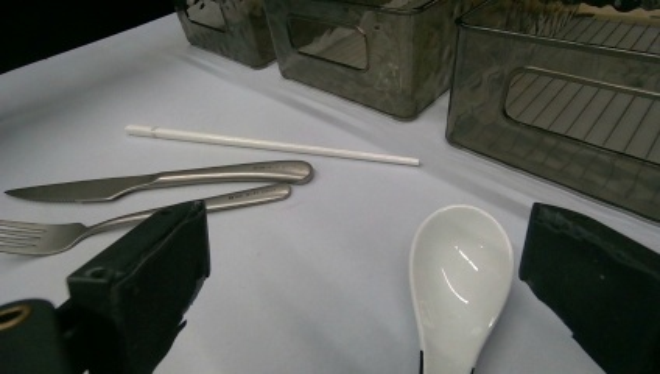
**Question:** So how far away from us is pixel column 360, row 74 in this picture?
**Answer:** 24.5 cm

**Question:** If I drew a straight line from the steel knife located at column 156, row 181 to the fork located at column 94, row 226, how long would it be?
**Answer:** 4.5 cm

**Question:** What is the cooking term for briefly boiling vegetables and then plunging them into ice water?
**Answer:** Blanching

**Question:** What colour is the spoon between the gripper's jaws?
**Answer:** White

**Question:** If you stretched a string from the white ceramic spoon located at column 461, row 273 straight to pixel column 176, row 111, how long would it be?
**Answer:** 27.4 cm

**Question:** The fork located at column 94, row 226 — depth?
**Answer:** 21.0 cm

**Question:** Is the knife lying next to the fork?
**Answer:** Yes, right beside it

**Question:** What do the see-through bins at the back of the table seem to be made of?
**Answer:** Tinted clear plastic

